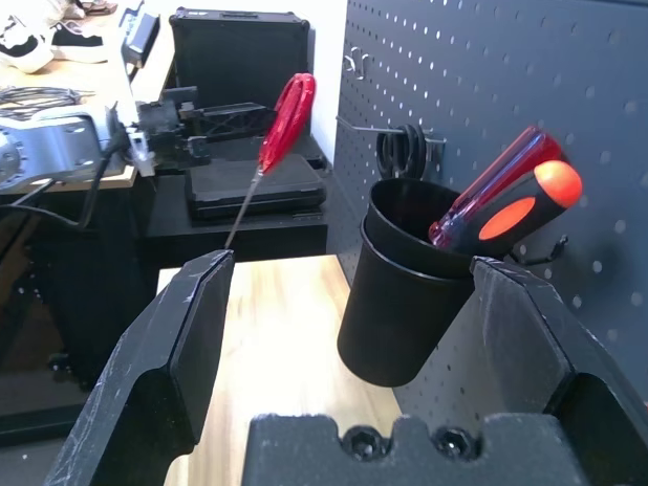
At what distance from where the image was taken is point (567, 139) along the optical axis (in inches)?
8.80

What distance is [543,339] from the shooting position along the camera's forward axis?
0.289ft

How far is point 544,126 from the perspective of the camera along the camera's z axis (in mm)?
238

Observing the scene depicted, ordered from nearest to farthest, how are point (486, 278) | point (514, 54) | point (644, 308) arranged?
point (486, 278) < point (644, 308) < point (514, 54)

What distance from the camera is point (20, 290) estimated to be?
128.6 cm

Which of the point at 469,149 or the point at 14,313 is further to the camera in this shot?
the point at 14,313

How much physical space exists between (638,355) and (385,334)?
12.3cm

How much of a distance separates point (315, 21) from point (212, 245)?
852mm

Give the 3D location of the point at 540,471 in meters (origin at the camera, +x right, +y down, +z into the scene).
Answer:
(0.029, 0.030, 0.055)

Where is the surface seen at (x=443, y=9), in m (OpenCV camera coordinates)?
(0.095, -0.186, 0.330)

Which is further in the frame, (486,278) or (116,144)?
(116,144)

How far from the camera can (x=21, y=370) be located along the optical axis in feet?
3.725

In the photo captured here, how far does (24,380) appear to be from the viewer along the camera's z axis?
1.110 meters

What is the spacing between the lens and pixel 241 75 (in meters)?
1.374

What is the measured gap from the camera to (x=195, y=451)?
0.426m

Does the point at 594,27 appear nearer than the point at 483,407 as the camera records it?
Yes

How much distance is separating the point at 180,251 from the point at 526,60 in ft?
2.725

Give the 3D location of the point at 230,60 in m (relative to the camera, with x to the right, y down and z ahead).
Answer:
(-0.302, -0.592, 1.337)

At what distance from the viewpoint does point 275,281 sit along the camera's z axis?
0.650 metres

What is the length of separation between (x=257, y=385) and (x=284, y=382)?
33mm

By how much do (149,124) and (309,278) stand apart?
15.25 inches

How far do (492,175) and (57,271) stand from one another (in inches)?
36.72

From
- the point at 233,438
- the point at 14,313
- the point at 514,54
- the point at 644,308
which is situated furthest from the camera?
the point at 14,313
